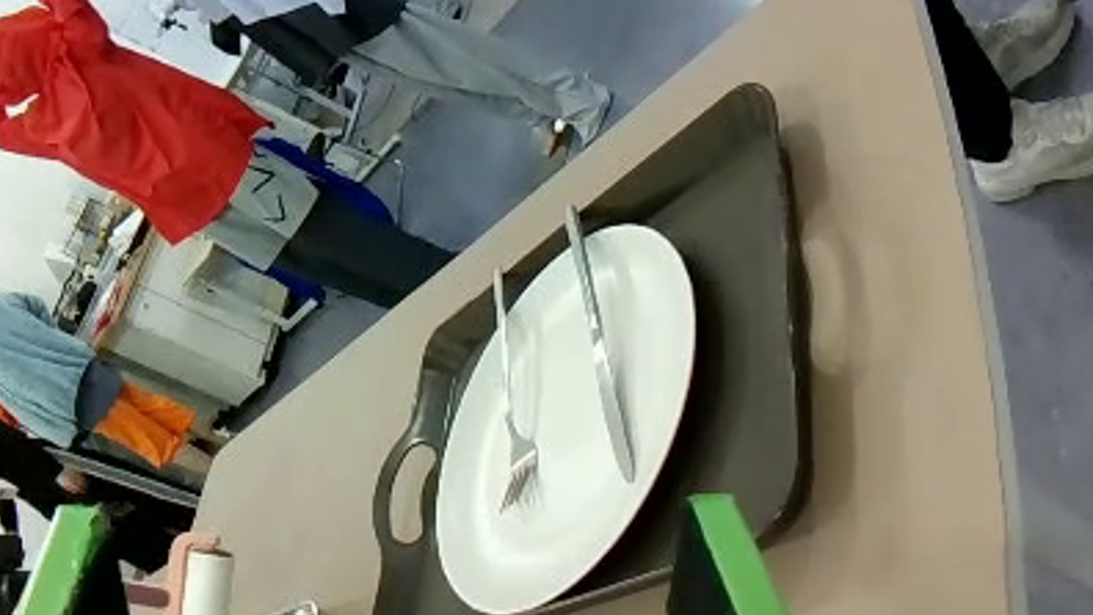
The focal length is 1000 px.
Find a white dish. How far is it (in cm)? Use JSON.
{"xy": [511, 558], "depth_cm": 58.5}
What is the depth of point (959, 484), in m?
0.356
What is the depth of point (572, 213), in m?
0.673
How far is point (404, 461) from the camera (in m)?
0.832
